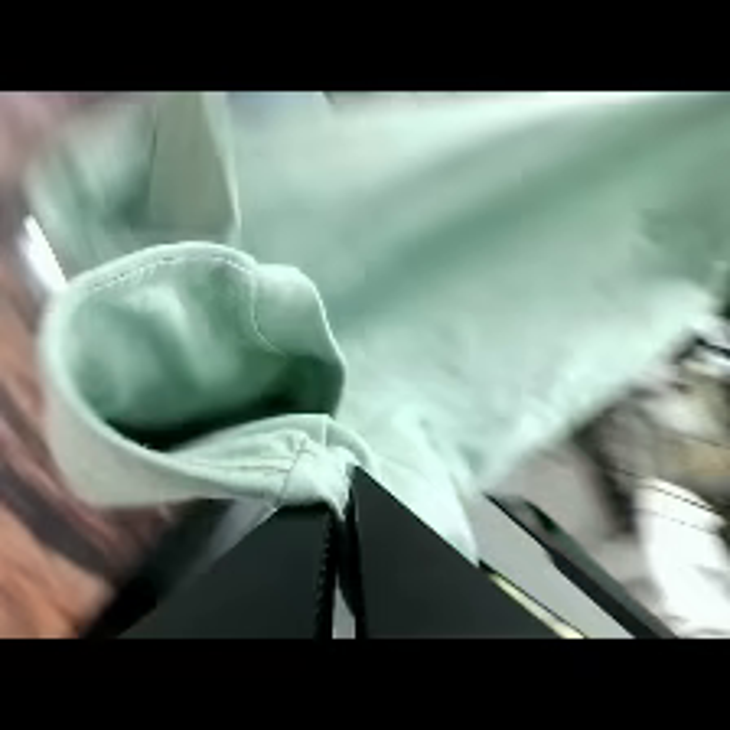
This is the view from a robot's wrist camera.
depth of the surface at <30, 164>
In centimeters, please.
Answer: 63.0 centimeters
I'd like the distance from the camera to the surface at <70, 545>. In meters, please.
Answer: 0.555 meters
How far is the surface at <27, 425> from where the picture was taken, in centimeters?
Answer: 57.1 centimeters
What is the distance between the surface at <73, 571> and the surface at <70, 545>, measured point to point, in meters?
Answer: 0.019 meters
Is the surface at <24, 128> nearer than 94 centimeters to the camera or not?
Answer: Yes
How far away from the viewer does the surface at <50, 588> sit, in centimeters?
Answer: 52.7 centimeters
